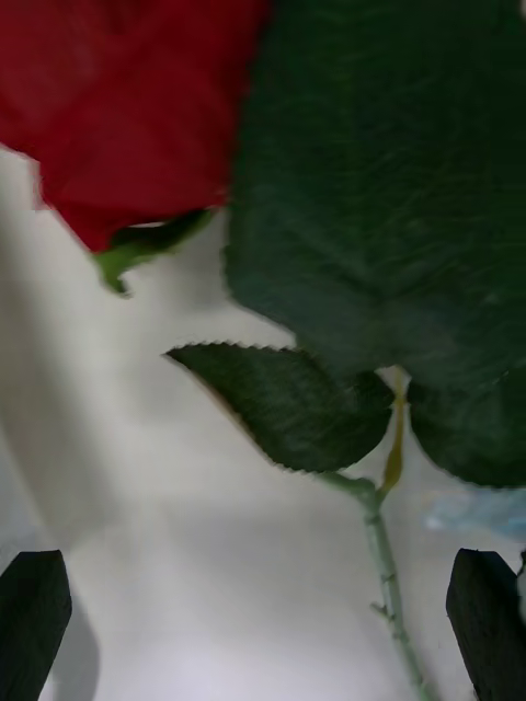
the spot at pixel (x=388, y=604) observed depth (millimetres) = 159
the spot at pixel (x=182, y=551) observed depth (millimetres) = 153
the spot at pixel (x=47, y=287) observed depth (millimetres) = 116
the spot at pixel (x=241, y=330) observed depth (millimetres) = 117
